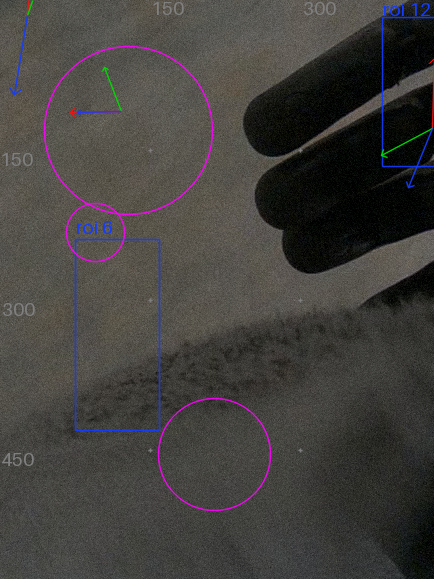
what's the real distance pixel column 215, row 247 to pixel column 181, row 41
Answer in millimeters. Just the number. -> 181
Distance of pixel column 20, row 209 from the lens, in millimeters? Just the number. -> 449
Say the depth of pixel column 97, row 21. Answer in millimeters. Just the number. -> 435
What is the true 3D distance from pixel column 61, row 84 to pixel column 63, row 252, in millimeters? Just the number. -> 143
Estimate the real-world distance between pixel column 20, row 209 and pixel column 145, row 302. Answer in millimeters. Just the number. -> 132
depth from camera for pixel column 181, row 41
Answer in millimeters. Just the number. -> 440
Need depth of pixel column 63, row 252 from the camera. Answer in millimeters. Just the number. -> 457
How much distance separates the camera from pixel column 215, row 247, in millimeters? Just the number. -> 466
